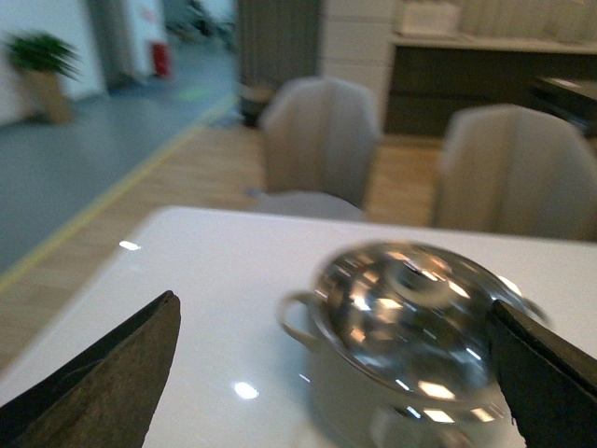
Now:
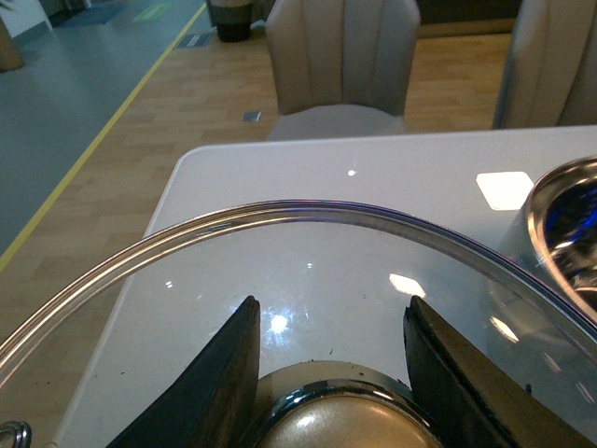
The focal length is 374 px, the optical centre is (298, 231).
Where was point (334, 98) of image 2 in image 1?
[312, 188]
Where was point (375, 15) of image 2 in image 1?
[347, 129]
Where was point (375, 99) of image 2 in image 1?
[344, 193]
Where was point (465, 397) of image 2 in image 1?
on the gripper
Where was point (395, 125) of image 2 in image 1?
[356, 217]
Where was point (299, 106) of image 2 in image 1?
[281, 190]
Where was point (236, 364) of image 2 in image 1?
on the gripper
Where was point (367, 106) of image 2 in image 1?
[338, 198]
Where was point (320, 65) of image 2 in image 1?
[302, 160]
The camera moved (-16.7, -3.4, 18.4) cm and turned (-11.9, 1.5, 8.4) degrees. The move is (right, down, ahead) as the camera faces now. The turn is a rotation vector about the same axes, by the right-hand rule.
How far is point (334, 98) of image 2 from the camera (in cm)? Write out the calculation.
Same point in image 1: (312, 188)
Lens distortion: small
With the camera's turn undone = (312, 188) rotated by (11.9, -1.5, -8.4) degrees = (290, 106)
Shift in x = 290 - 334 = -44 px
Pixels from centre = 290 - 298 = -8 px
Depth = (focal length * move right - pixels from centre * move ahead) / shift = (374 * (-16.7) - (-8) * 18.4) / (-44) = (-6245.8 - (-147.2)) / (-44) = -6098.6 / (-44) = 138.6 cm
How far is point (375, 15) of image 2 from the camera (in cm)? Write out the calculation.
Same point in image 1: (347, 129)
Lens distortion: small
With the camera's turn undone = (347, 129) rotated by (11.9, -1.5, -8.4) degrees = (318, 34)
Shift in x = 318 - 375 = -57 px
Pixels from centre = 318 - 298 = 20 px
Depth = (focal length * move right - pixels from centre * move ahead) / shift = (374 * (-16.7) - 20 * 18.4) / (-57) = (-6245.8 - 368) / (-57) = -6613.8 / (-57) = 116.0 cm
